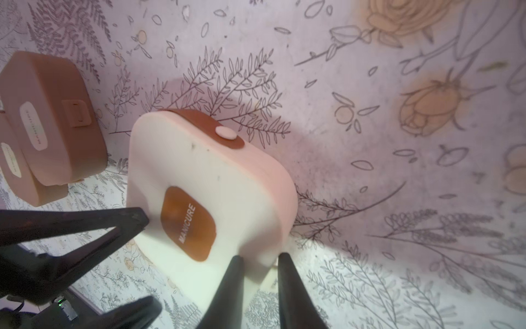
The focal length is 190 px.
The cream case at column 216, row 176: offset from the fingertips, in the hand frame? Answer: 0.022m left / 0.041m up / 0.017m forward
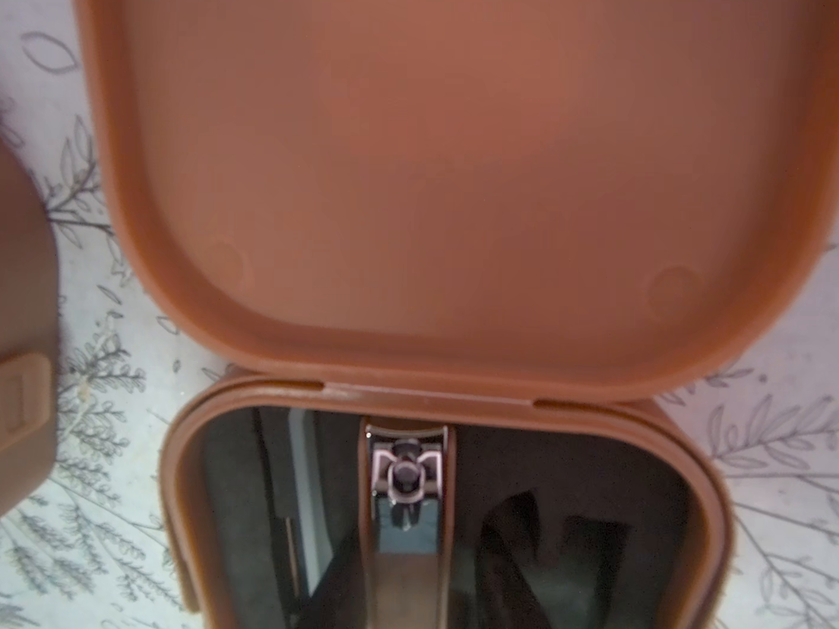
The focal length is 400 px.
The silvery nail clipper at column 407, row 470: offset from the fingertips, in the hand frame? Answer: 0.003m left / 0.031m up / 0.004m back
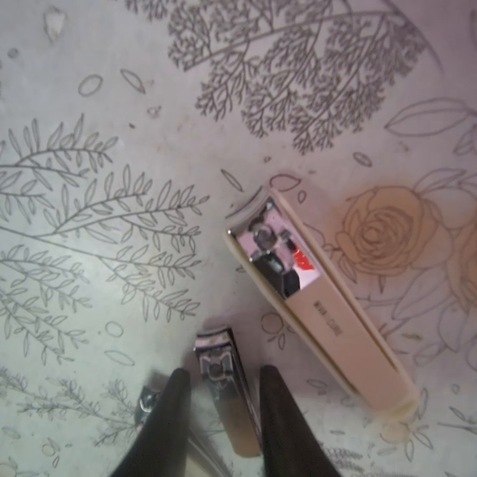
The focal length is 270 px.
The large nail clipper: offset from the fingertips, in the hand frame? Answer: 0.028m right / 0.039m up / 0.005m back
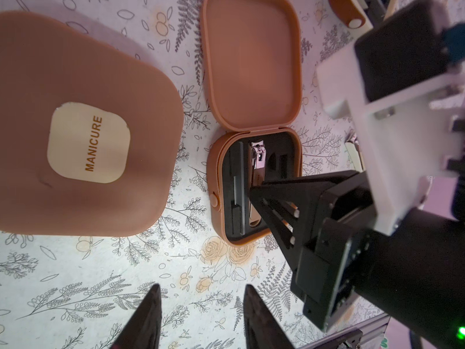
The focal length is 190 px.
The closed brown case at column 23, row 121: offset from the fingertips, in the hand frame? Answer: 0.089m left / 0.069m up / 0.036m forward
